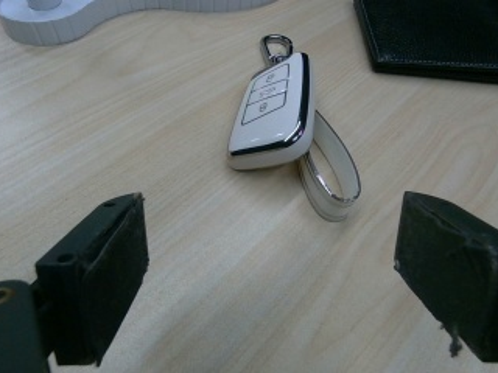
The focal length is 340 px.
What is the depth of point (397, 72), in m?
0.227
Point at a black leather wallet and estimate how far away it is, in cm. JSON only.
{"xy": [450, 39], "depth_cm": 23.7}
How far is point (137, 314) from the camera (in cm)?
12.3
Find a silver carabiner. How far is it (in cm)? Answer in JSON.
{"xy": [271, 39], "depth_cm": 23.9}
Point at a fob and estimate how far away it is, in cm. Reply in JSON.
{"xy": [274, 122], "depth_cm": 15.4}
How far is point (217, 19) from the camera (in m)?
0.252
